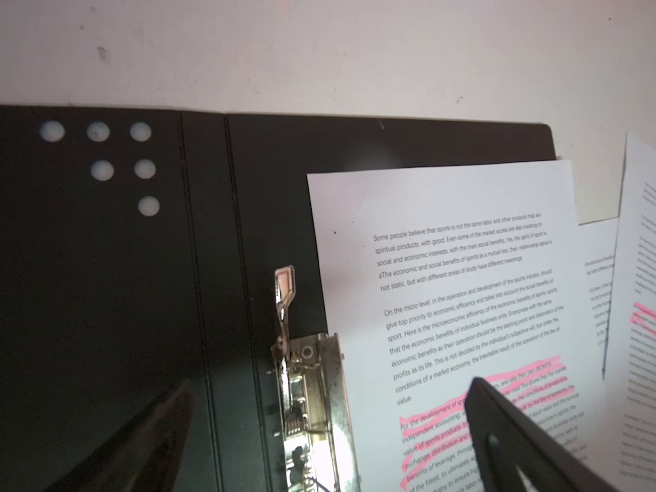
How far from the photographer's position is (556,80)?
8.87 inches

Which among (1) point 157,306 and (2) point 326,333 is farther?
(2) point 326,333

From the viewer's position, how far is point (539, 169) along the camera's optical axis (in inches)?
8.22

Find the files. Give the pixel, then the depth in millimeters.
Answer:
(452, 204), 176 millimeters

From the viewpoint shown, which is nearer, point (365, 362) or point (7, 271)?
point (7, 271)

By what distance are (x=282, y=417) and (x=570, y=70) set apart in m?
0.33

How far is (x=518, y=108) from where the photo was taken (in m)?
0.21

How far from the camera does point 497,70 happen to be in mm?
201

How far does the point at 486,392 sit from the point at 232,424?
0.10 meters

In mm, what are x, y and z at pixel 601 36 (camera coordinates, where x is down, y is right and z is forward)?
(-180, 250, 254)

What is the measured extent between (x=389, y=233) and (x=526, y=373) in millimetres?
135

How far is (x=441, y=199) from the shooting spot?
0.568 ft

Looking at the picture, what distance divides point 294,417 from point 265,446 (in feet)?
0.06

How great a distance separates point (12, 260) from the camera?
9.9 centimetres

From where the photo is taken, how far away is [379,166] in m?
0.16

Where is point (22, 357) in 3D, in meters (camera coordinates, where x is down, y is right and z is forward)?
(0.038, -0.112, 0.099)

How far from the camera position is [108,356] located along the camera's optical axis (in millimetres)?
108

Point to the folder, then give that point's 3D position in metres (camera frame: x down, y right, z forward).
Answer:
(77, 298), at (0.019, -0.098, 0.106)

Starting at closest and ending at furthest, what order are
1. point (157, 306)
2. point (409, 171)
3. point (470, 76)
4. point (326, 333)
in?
point (157, 306) → point (326, 333) → point (409, 171) → point (470, 76)

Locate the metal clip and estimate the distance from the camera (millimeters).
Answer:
(308, 383), 133 millimeters
